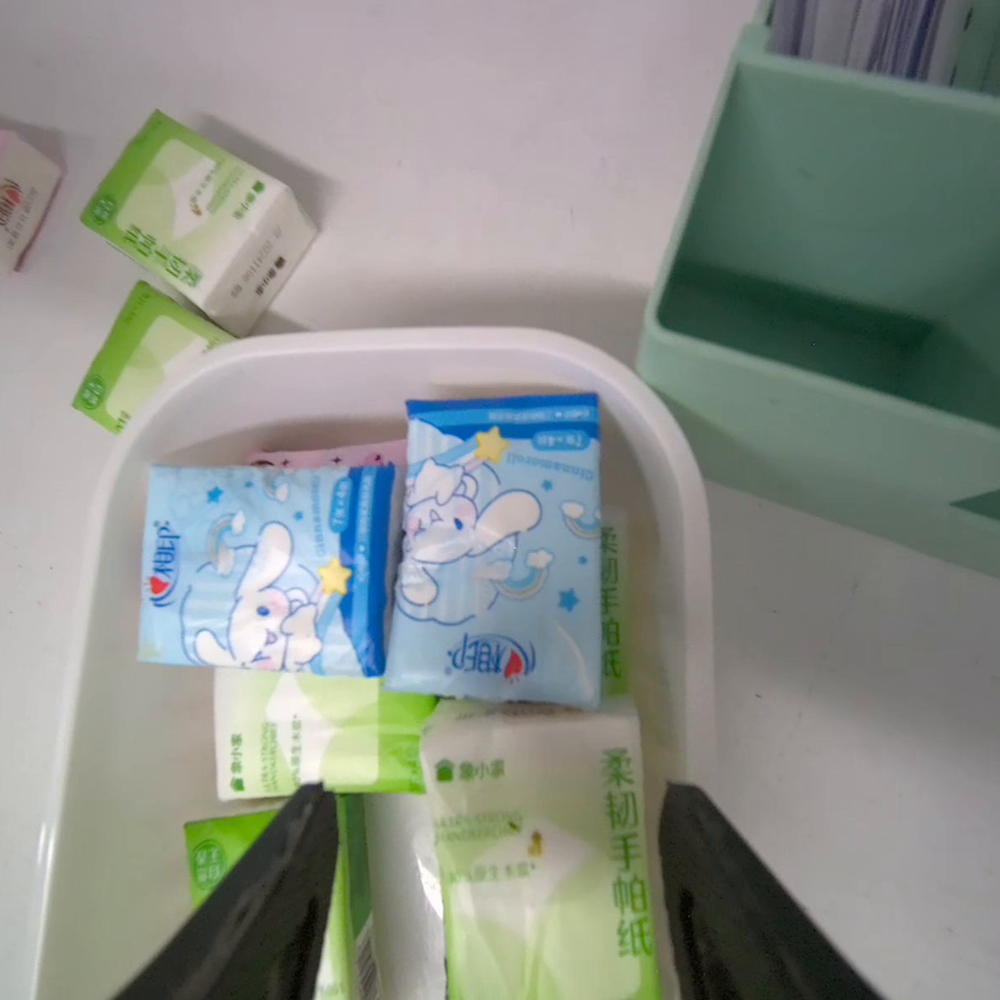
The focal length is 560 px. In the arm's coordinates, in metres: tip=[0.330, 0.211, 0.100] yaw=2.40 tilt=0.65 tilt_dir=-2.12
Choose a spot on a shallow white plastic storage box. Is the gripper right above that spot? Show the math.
Shallow white plastic storage box: pixel (377, 346)
Where the gripper would land: (510, 759)
Gap right in the picture ≈ -0.036 m
Gap up in the picture ≈ 0.097 m
Picture right, in the arm's axes = (cos(yaw), sin(yaw)) = (cos(2.40), sin(2.40)) = (-0.737, 0.675)
Picture up, in the arm's axes = (-sin(yaw), cos(yaw)) = (-0.675, -0.737)
Move = gap right * picture right + gap up * picture up = -0.036 * (-0.737, 0.675) + 0.097 * (-0.675, -0.737) = (-0.039, -0.096) m
Goal = tip + move = (0.330, 0.211) + (-0.039, -0.096) = (0.291, 0.115) m
Distance to move = sqrt((-0.039)^2 + (-0.096)^2) = 0.104 m
Lined up (within 0.02 m)? 0.104 >= 0.02, so no
